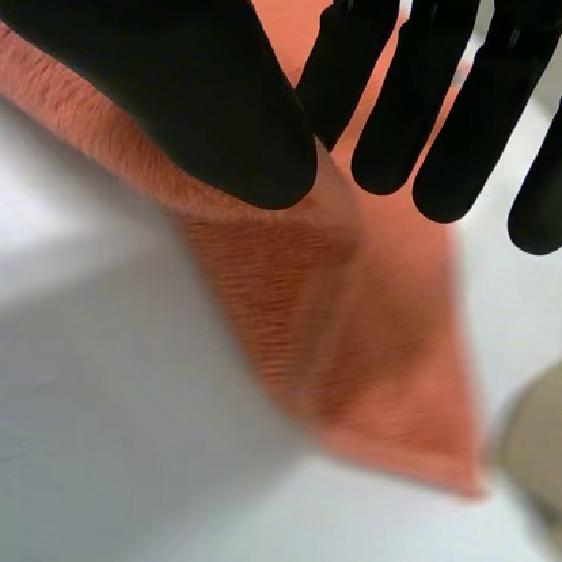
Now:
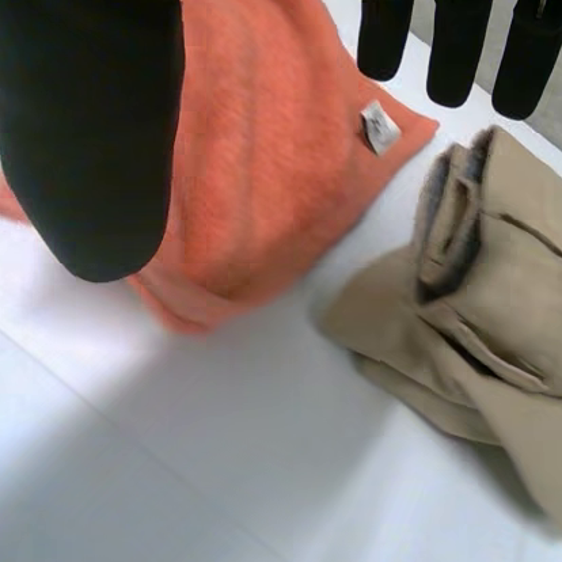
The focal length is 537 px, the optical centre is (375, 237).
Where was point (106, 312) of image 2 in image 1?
[239, 382]
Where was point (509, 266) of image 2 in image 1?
out of view
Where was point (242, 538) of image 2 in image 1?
out of view
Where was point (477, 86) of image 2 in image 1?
out of view
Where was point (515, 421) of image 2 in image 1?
out of view
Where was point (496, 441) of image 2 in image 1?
out of view
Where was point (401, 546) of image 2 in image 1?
out of view
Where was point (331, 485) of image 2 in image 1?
out of view
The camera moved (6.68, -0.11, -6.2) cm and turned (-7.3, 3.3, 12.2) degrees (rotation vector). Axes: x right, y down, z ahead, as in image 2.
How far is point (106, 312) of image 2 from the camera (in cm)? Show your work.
Match in image 1: (239, 382)
Lens distortion: small
With the camera's turn undone = (239, 382) rotated by (7.3, -3.3, -12.2) degrees = (237, 341)
Shift in x = 237 − 106 = 131 px
Pixels from centre = 237 − 375 = -138 px
Depth = (focal length × move right − pixels from centre × move ahead) / shift = (537 × 6.68 − (-138) × (-6.2)) / 131 = (3587.16 − 855.6) / 131 = 2731.56 / 131 = 20.9 cm
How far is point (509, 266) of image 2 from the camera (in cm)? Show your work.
Match in image 1: out of view, so can't triangulate
Depth by eye ≈ 20.2 cm
